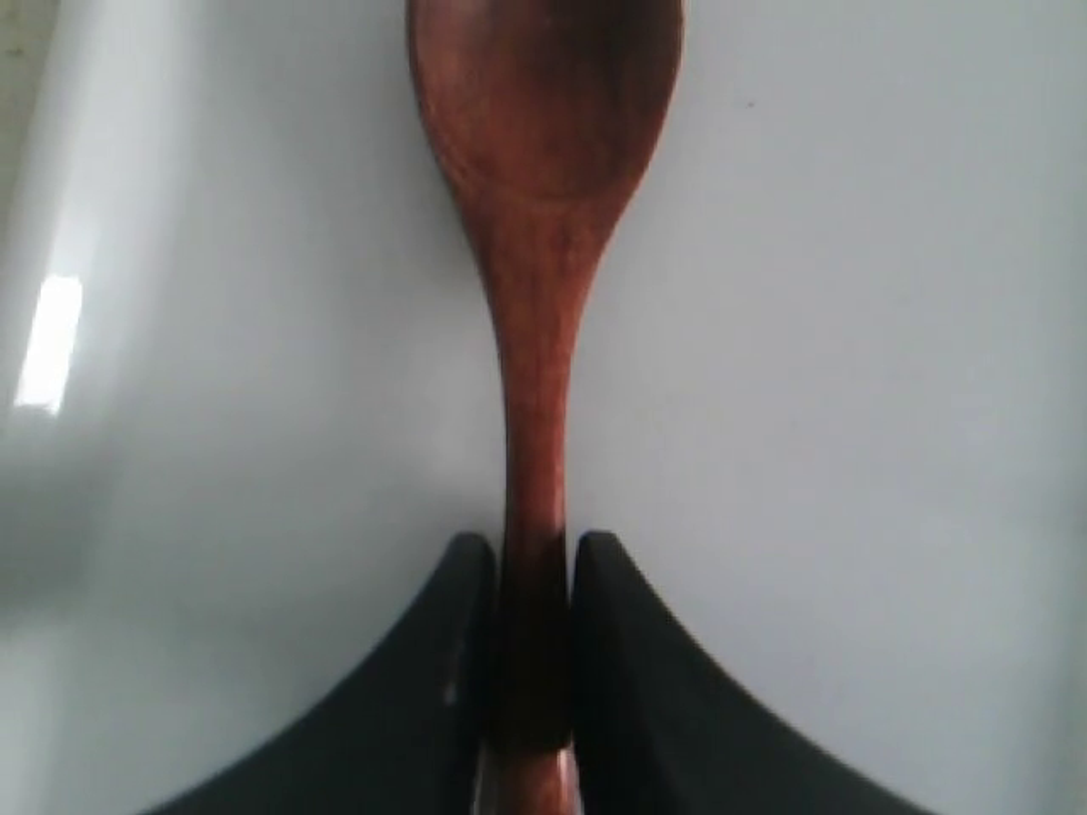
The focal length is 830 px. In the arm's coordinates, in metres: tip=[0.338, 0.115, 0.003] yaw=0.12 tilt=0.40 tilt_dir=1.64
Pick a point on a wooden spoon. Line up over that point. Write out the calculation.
Wooden spoon: pixel (546, 94)
Going straight down, the gripper lands at: (535, 595)
Offset right in the picture ~ -0.001 m
Offset up in the picture ~ 0.069 m
Picture right, in the arm's axes = (cos(yaw), sin(yaw)) = (cos(0.12), sin(0.12)) = (0.993, 0.120)
Picture up, in the arm's axes = (-sin(yaw), cos(yaw)) = (-0.120, 0.993)
Move = offset right * picture right + offset up * picture up = -0.001 * (0.993, 0.120) + 0.069 * (-0.120, 0.993) = (-0.009, 0.068) m
New position = tip + move = (0.338, 0.115) + (-0.009, 0.068) = (0.329, 0.183) m
Length of the move = sqrt((-0.009)**2 + 0.068**2) = 0.069 m
Lined up already (within 0.02 m)? 0.069 >= 0.02, so no
